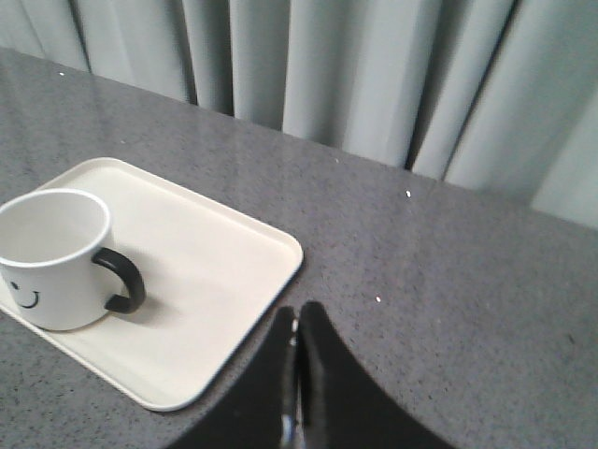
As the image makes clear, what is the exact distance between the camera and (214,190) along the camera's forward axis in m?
0.57

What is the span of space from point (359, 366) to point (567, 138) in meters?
0.59

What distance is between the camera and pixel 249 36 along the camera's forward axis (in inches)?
25.07

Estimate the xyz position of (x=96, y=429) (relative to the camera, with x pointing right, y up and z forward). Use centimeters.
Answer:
(-14.6, -15.8, 33.9)

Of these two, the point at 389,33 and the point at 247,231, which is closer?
the point at 247,231

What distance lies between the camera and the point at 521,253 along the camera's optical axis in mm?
523

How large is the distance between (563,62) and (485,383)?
34.7 cm

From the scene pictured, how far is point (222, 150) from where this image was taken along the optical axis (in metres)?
0.64

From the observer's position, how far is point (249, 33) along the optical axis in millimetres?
635

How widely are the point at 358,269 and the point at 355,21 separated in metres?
0.32

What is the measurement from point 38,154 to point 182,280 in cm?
29.9

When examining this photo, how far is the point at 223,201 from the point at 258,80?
0.23 metres

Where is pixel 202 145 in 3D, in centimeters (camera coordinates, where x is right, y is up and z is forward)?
(-13.1, 9.5, 64.2)

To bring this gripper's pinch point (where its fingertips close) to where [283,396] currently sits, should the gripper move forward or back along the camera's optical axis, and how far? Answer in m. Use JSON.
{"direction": "back", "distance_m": 0.042}

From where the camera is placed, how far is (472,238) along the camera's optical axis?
53.7cm

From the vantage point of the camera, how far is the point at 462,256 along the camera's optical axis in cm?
51.1

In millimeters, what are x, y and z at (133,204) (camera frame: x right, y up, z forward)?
(-188, 11, 533)

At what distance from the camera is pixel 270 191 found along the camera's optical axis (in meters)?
0.57

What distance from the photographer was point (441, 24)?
532mm

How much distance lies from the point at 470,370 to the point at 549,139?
1.062ft

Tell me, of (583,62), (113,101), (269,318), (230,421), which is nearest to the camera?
(230,421)

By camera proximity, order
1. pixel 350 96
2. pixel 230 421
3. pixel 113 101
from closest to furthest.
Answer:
pixel 230 421
pixel 350 96
pixel 113 101

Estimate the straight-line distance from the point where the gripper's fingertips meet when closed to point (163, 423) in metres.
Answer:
0.28

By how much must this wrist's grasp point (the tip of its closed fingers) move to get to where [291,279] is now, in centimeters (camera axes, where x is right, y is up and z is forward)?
(-0.8, -3.4, 34.9)

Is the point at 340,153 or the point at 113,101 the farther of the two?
the point at 113,101

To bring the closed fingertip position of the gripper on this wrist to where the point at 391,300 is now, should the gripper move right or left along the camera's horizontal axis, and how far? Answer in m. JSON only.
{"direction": "right", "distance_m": 0.090}

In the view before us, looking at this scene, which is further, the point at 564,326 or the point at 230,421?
the point at 564,326
